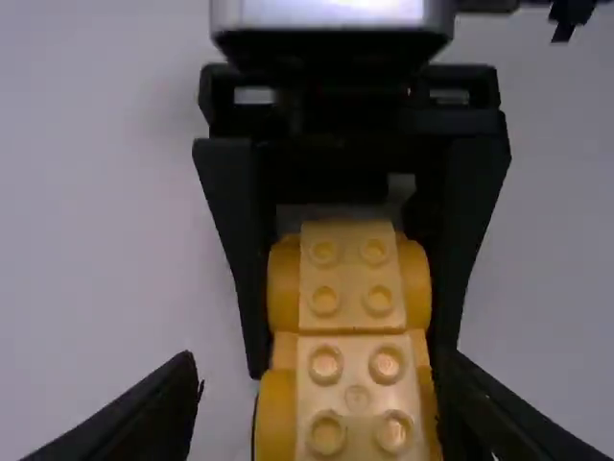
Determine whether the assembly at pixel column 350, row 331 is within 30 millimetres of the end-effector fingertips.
yes
